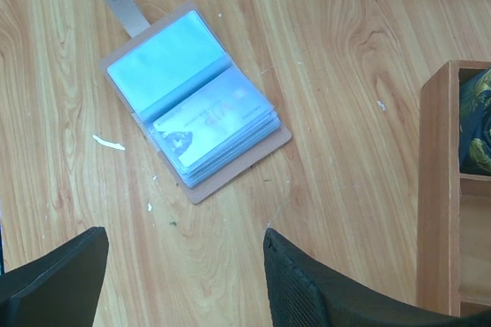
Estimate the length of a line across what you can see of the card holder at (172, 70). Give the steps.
Real size ≈ 9.8 cm
Edges: (129, 109), (220, 46)
Size in pixels = √((220 − 129)² + (109 − 46)²) = 111 px
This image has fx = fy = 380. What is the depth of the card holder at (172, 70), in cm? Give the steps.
Depth = focal length × real size ÷ size in pixels = 380 × 9.8 ÷ 111 = 33.5 cm
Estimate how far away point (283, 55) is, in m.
0.346
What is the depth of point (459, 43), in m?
0.331
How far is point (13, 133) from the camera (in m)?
0.358
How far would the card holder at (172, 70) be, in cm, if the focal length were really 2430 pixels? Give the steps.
Depth = focal length × real size ÷ size in pixels = 2430 × 9.8 ÷ 111 = 214.5 cm
